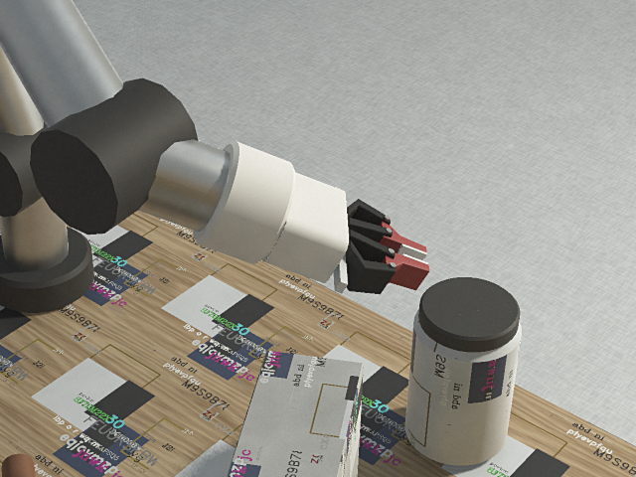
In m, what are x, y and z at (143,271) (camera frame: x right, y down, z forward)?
(-0.165, 0.031, 1.255)

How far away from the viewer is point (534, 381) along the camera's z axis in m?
2.171

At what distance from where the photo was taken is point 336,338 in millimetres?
1182

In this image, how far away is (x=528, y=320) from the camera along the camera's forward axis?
7.536 ft

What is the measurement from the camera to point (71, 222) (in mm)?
873

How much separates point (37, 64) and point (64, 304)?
0.372m

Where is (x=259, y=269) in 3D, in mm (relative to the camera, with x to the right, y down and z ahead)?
(-55, 30, 1261)

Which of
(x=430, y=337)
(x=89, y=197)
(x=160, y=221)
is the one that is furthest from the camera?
(x=160, y=221)

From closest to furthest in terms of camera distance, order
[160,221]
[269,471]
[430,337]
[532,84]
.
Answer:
1. [269,471]
2. [430,337]
3. [160,221]
4. [532,84]

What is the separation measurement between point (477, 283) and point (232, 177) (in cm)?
25.4

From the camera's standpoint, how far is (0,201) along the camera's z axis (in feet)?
3.734

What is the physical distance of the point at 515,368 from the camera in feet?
3.351

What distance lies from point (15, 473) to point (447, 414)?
333mm

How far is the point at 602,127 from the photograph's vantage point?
282.6 centimetres

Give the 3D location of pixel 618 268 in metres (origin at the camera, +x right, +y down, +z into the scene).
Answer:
(0.549, 0.055, 2.423)

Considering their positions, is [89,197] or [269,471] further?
[89,197]

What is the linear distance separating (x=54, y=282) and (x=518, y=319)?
43.0 centimetres

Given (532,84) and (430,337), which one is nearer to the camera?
(430,337)

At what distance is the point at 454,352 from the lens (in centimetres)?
98.9

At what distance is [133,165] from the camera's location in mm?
841

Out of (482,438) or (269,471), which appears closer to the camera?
(269,471)

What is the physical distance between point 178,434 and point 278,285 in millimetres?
213
